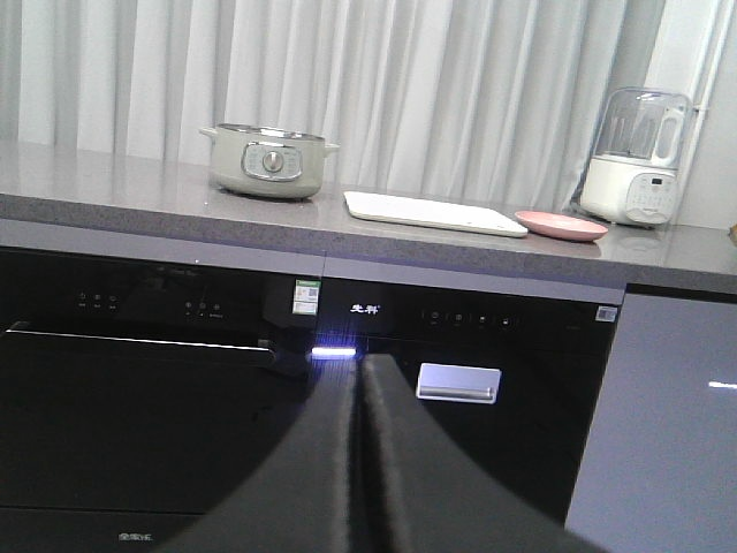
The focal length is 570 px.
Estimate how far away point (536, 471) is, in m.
1.191
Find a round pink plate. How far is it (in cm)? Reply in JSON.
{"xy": [554, 225], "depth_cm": 131.6}
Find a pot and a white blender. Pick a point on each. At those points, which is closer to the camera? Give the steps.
Pot: at (257, 160), depth ≈ 113.5 cm
White blender: at (630, 187), depth ≈ 148.8 cm
Compare the depths: 113.5 < 148.8
Answer: pot
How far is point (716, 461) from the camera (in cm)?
123.3
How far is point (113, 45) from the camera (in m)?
1.483
